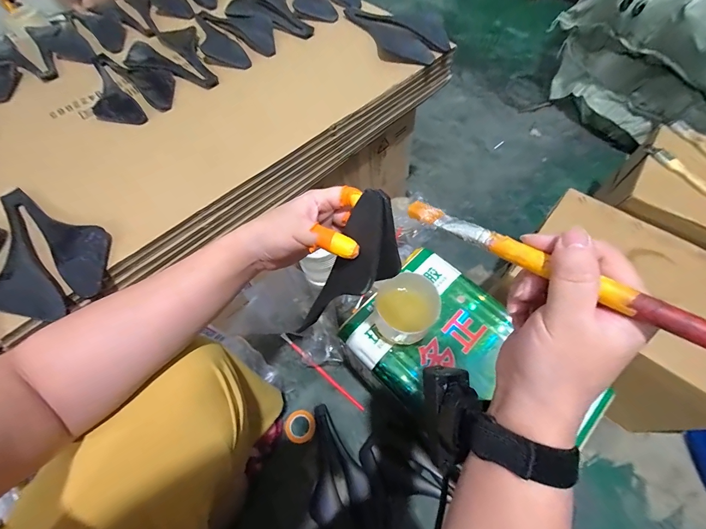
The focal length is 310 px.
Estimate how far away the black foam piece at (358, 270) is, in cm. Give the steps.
Edge pixels: (367, 189), (301, 332)
Actual size across the line of sight ≈ 17.4 cm
Size in pixels = √((367 − 301)² + (332 − 189)²) = 157 px
Depth = focal length × actual size / size in pixels = 310 × 17.4 / 157 = 34.4 cm
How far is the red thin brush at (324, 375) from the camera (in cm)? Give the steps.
Edge pixels: (281, 334), (363, 411)
Actual size across the line of sight ≈ 25.5 cm
Size in pixels = √((363 − 281)² + (411 − 334)²) = 112 px
Depth = focal length × actual size / size in pixels = 310 × 25.5 / 112 = 70.6 cm
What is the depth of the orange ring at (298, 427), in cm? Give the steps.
Edge pixels: (299, 409), (299, 444)
Actual size across the line of sight ≈ 7.3 cm
Size in pixels = 444 − 409 = 35 px
Depth = focal length × actual size / size in pixels = 310 × 7.3 / 35 = 64.7 cm
